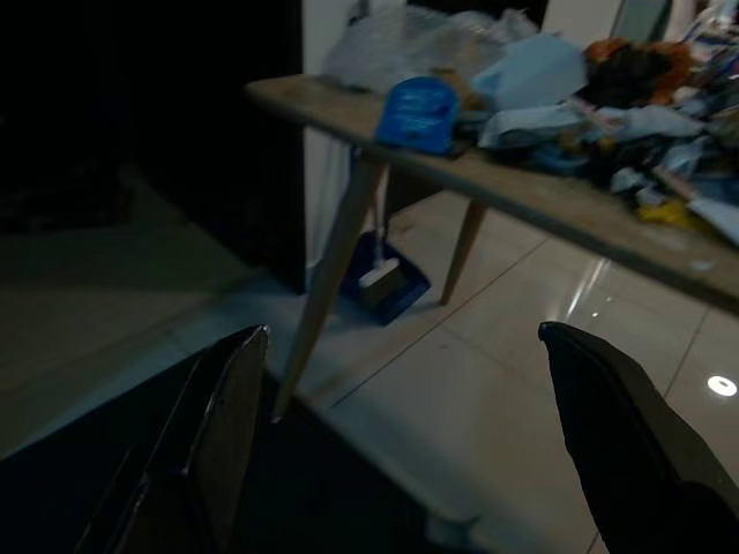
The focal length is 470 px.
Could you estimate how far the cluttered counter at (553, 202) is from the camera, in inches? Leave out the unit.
16.0

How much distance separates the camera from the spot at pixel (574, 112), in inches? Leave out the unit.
19.2

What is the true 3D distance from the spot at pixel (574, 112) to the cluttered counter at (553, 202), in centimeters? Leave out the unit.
14.4

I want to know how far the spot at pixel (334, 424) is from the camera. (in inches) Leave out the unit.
39.7

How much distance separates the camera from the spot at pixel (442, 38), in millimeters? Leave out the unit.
612

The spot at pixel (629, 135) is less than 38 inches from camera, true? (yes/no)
Yes

